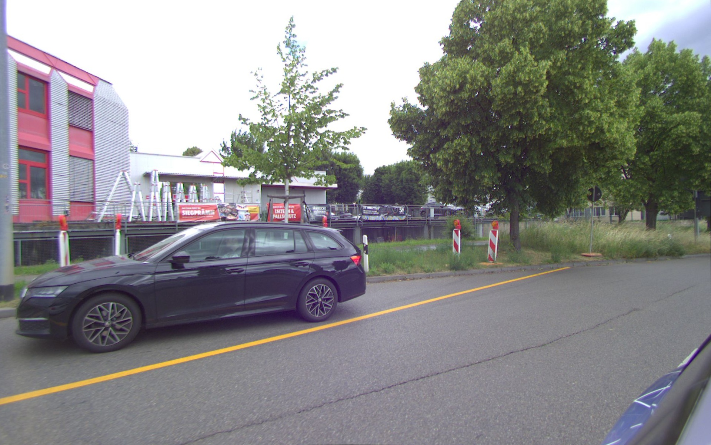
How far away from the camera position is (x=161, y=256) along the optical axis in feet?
15.2

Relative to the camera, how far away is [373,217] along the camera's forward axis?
929 inches

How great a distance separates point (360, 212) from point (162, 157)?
74.5 feet

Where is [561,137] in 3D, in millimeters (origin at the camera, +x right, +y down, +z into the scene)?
(6647, -2442, 11586)

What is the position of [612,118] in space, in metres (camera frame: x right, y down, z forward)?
(7.82, -2.87, 10.99)

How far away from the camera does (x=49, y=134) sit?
15382 millimetres

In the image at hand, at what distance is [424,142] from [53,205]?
15522mm

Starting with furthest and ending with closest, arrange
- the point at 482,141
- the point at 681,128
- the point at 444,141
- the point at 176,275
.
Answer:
the point at 681,128 → the point at 444,141 → the point at 482,141 → the point at 176,275

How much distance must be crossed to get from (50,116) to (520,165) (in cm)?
1928

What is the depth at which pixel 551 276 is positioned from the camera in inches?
404

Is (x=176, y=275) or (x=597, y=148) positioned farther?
(x=597, y=148)

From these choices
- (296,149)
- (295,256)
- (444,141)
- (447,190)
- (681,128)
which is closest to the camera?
(295,256)

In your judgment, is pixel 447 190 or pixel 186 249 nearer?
pixel 186 249

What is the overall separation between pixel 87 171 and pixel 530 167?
64.7ft

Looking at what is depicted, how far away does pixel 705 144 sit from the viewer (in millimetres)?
19079

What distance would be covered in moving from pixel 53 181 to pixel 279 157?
12168 mm

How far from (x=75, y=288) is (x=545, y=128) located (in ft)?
39.9

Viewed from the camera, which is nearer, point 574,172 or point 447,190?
point 574,172

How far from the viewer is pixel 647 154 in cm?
2056

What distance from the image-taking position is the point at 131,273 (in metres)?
4.33

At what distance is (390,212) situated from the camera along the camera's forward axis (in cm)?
2455

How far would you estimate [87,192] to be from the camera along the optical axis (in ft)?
55.9

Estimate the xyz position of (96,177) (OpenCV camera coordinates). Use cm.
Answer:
(-1213, -186, 1755)
